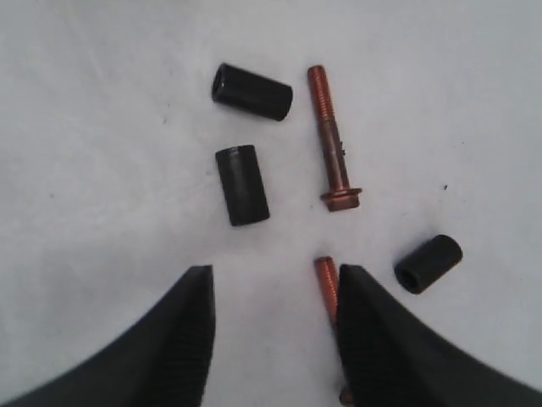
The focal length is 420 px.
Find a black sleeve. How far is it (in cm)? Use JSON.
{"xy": [242, 185], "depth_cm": 17.0}
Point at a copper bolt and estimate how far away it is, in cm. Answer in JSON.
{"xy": [334, 140], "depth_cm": 19.4}
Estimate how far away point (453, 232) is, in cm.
23.0
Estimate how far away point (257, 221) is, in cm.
17.2
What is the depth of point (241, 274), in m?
0.179
